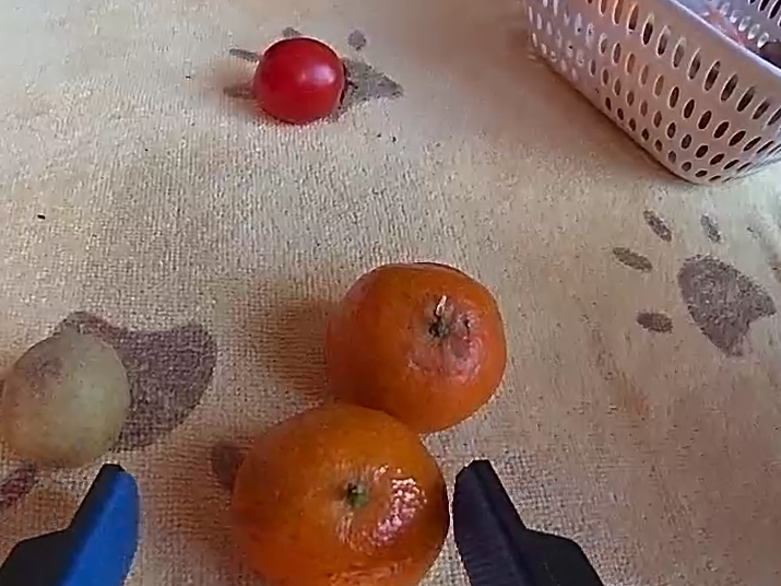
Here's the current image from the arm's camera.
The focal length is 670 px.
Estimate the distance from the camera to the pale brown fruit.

5.0 inches

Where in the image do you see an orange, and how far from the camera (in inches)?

x=341, y=512, 4.3 inches

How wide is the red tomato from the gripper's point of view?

1.2 inches

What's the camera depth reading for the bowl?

not in frame

